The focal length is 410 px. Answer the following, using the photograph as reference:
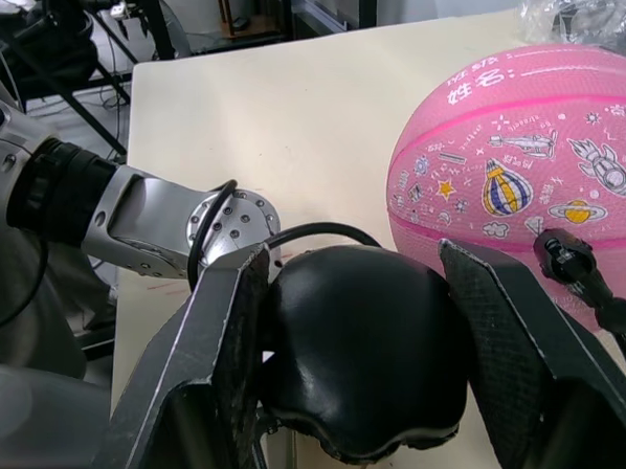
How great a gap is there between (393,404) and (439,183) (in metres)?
0.17

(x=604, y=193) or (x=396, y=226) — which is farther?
(x=396, y=226)

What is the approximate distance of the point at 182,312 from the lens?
68mm

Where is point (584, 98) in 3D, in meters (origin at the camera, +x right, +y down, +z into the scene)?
(0.130, -0.065, 0.193)

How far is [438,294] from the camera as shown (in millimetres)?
86

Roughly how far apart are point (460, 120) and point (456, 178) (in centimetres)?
3.2

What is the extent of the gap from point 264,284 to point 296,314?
1.5cm

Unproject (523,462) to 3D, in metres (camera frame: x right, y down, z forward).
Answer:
(0.032, 0.035, 0.062)

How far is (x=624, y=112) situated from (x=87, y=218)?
0.935 ft

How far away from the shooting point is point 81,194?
0.776 feet

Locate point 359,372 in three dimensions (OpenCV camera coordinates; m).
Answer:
(0.008, 0.024, 0.072)

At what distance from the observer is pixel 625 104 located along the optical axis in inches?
7.42

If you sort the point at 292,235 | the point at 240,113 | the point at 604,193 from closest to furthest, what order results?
the point at 604,193, the point at 292,235, the point at 240,113

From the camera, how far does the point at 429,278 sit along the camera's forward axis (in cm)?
9.0

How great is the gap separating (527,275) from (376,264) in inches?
1.20

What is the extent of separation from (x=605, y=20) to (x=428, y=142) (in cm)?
52.6

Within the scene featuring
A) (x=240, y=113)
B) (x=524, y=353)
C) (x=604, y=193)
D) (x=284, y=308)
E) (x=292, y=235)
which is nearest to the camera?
(x=524, y=353)

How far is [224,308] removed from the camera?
0.07 m

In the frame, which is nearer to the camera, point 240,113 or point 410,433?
point 410,433

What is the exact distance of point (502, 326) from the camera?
6.7 cm

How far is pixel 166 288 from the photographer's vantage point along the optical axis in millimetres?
324

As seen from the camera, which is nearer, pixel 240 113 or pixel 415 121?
pixel 415 121

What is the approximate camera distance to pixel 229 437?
6.2 centimetres
